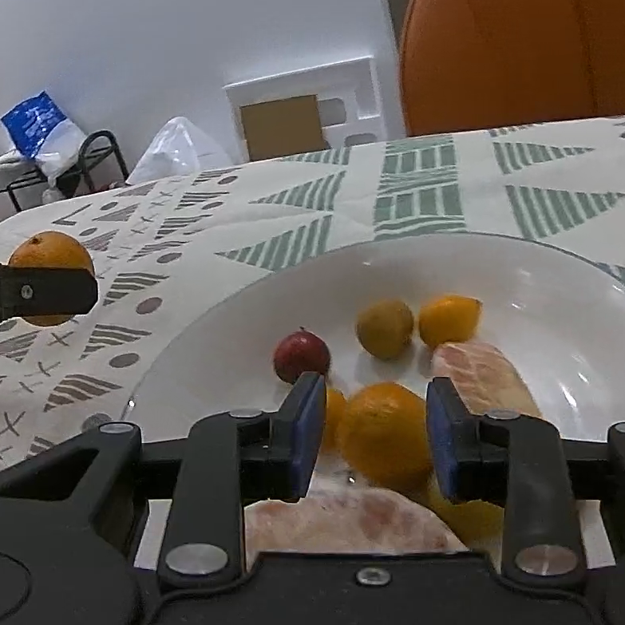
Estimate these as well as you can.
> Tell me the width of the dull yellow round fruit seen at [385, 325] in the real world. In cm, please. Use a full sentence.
The span of the dull yellow round fruit seen at [385, 325] from edge to edge is 2.5 cm.
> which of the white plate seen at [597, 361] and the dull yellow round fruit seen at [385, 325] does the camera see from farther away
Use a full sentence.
Of the pair the white plate seen at [597, 361] and the dull yellow round fruit seen at [385, 325], the one farther out is the dull yellow round fruit.
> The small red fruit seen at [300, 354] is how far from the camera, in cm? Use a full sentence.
Looking through the camera, the small red fruit seen at [300, 354] is about 25.1 cm away.
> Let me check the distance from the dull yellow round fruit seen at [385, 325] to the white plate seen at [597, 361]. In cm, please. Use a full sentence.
The vector from the dull yellow round fruit seen at [385, 325] to the white plate seen at [597, 361] has a length of 9.3 cm.
